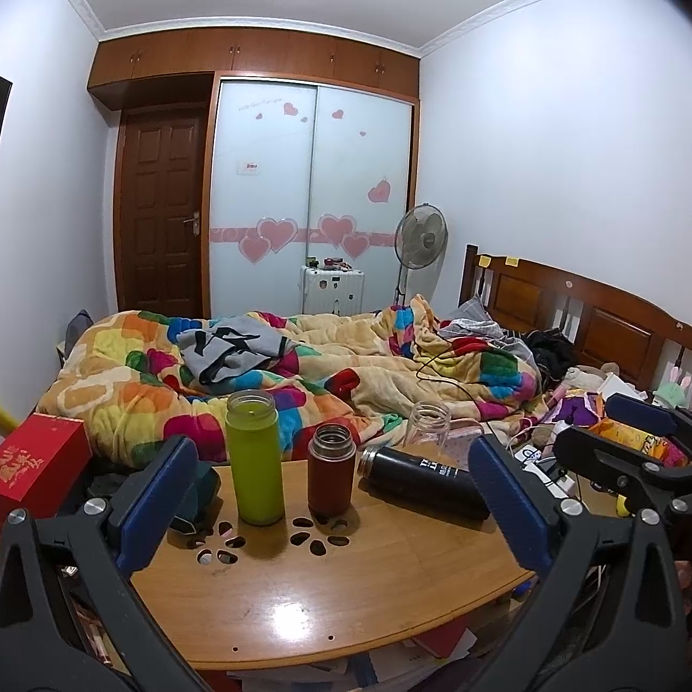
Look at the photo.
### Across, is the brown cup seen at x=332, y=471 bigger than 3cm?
Yes

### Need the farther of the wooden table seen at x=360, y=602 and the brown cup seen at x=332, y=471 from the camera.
The brown cup is farther.

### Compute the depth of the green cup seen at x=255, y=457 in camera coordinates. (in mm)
It's about 346mm away.

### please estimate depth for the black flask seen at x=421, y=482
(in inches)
Looks like 16.5in.

